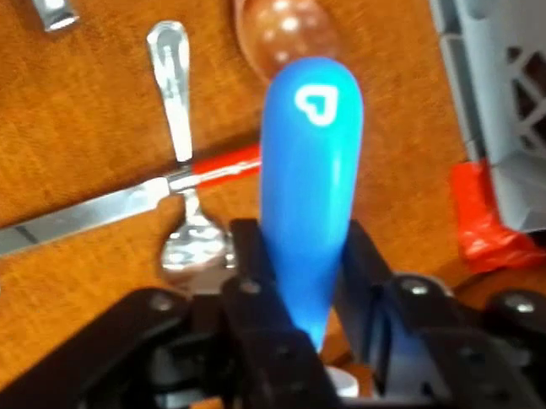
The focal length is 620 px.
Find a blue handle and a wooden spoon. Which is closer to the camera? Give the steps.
Blue handle: pixel (313, 107), depth ≈ 13.8 cm
Wooden spoon: pixel (287, 31), depth ≈ 30.4 cm
Compare the depths: 13.8 < 30.4
Closer to the camera: blue handle
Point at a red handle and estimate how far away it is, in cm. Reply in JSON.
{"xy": [235, 164], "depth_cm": 32.5}
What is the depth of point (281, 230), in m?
0.150
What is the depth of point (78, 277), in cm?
33.1
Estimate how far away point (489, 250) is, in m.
0.401
